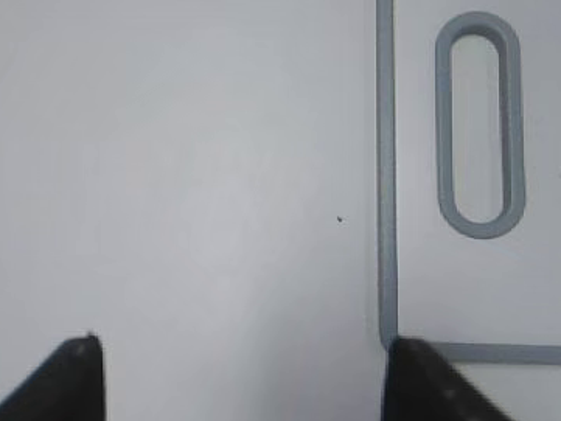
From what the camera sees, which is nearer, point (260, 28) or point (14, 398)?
point (14, 398)

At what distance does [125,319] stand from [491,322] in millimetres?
178

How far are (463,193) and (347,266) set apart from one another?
66 mm

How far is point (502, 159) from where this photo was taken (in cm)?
37.7

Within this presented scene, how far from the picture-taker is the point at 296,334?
1.235 ft

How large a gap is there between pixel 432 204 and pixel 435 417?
28.5cm

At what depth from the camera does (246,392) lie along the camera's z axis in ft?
1.228

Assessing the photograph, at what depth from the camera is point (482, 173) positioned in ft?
1.236

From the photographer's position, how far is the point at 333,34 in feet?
1.287

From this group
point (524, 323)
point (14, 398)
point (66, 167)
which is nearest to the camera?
point (14, 398)

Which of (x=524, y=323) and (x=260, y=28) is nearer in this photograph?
(x=524, y=323)

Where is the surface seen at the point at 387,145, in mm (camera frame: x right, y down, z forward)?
(53, -32, 380)

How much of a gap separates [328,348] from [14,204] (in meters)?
0.178

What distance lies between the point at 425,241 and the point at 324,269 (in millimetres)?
50

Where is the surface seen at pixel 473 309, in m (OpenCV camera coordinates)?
(0.090, 0.047, 0.368)

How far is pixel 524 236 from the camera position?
37.0cm

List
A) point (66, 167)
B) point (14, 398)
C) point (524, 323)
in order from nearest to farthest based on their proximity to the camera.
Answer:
point (14, 398)
point (524, 323)
point (66, 167)

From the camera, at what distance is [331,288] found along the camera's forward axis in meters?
0.378

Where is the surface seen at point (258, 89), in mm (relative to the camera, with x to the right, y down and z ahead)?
(-11, -63, 392)

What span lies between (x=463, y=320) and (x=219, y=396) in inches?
4.82

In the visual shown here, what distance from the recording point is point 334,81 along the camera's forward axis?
390 millimetres

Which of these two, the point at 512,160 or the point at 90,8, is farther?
the point at 90,8

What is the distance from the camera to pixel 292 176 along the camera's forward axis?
0.386 m
